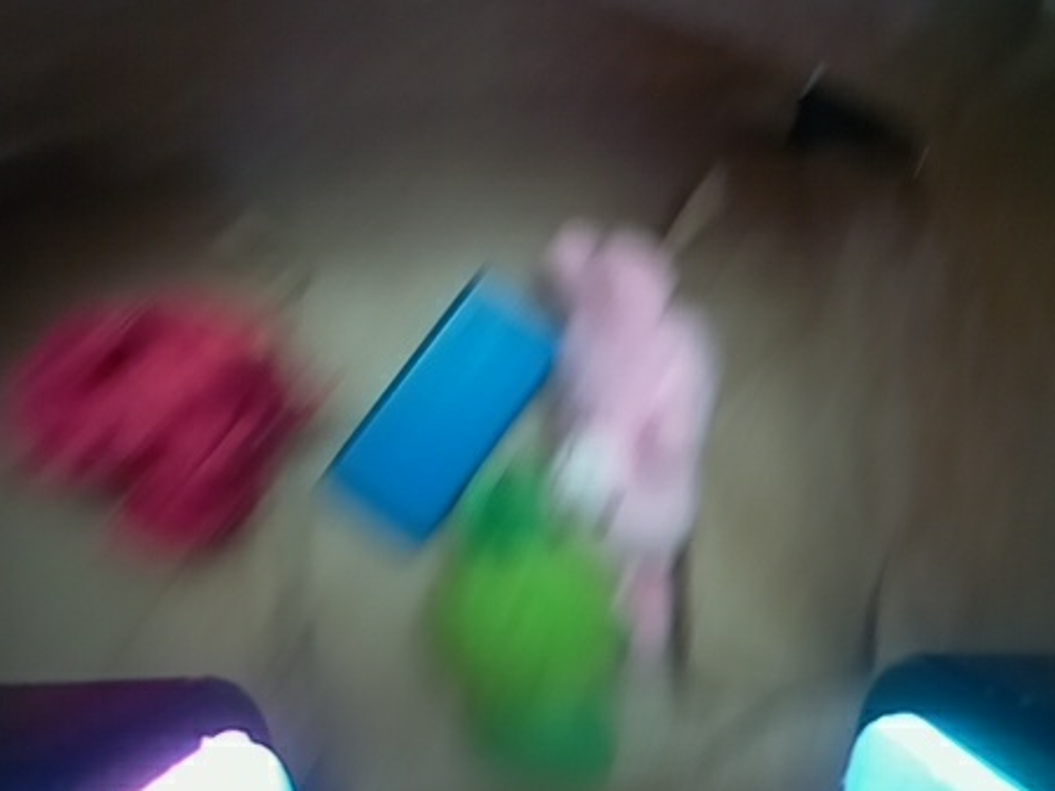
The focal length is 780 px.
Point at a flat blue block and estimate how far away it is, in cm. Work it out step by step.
Position in the image: (439, 407)
Edge pixels: (402, 371), (499, 444)
Span in pixels = √((499 - 402)² + (444 - 371)²) = 121 px
True span ≈ 3.0 cm
Depth = focal length · true span / span in pixels = 780 · 3.0 / 121 = 19.3 cm
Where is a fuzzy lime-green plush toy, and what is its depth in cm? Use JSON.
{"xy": [519, 642], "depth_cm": 18.1}
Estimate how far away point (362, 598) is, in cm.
20.1
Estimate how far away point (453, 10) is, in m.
0.195
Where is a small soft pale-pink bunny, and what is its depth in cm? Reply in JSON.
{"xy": [633, 390], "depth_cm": 18.5}
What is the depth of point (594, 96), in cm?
21.7
